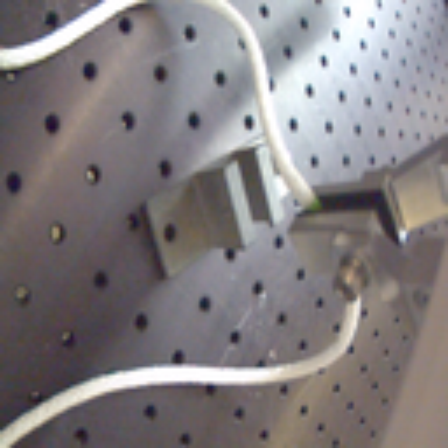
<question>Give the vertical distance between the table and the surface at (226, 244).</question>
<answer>1.6 cm</answer>
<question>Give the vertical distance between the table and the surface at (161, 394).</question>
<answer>0.0 cm</answer>
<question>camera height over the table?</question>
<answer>15.4 cm</answer>
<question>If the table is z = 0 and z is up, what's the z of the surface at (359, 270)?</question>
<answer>9.1 cm</answer>
